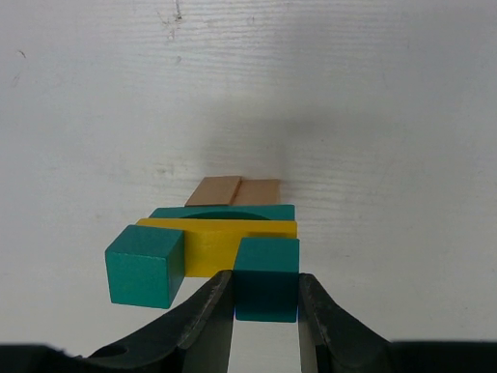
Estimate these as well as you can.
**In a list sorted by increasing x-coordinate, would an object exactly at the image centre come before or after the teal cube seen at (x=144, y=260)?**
after

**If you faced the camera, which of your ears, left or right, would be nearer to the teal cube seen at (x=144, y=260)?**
right

